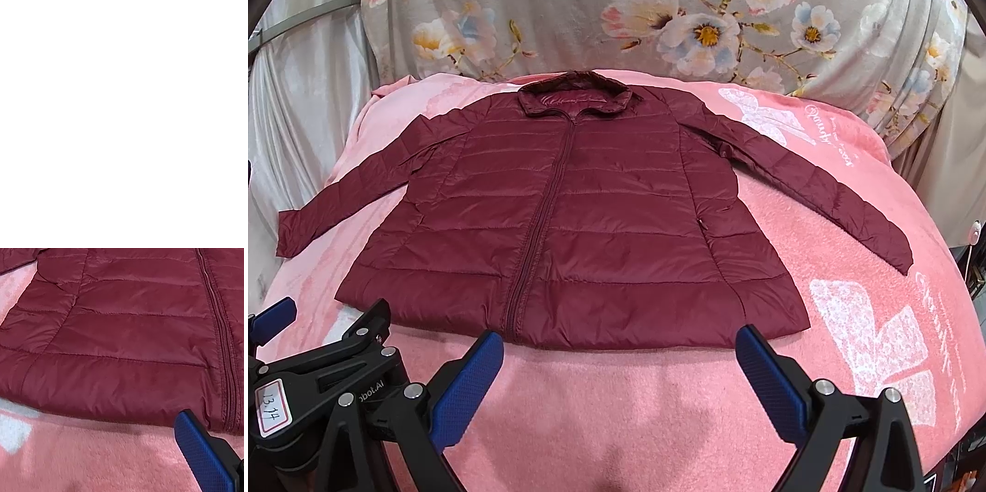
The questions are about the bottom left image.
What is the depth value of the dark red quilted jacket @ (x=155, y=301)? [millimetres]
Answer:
~277mm
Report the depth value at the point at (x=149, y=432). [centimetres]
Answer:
~22.0cm
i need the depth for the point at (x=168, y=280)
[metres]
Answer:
~0.304m
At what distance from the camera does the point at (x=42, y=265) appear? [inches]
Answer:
~13.4in
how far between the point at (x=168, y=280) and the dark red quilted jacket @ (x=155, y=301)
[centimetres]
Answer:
~5.2cm
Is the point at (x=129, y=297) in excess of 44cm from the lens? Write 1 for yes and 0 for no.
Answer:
0
